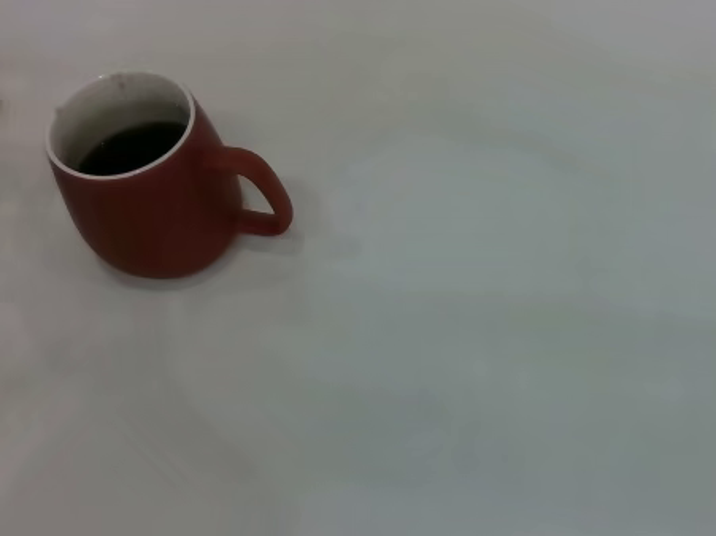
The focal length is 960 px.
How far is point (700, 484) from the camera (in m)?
0.519
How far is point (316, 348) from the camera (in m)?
0.566
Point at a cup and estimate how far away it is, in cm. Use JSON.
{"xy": [148, 192], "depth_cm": 52.6}
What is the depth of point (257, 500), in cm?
51.8
